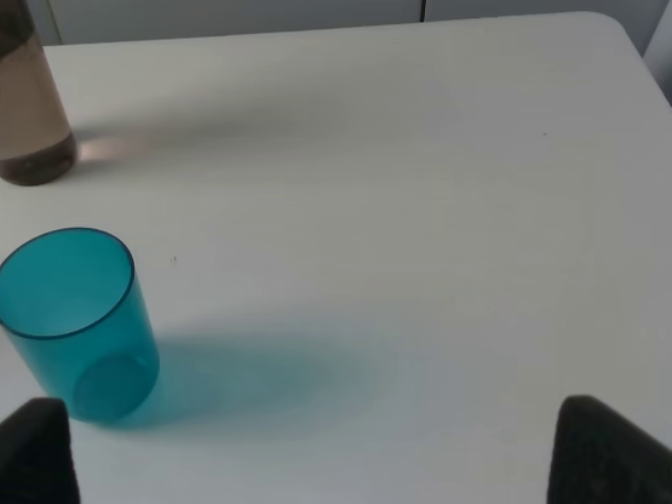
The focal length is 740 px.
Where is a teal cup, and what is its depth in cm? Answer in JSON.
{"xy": [64, 296], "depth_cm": 41.2}
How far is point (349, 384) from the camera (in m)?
0.42
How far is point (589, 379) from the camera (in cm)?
41.6
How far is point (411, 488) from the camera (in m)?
0.38
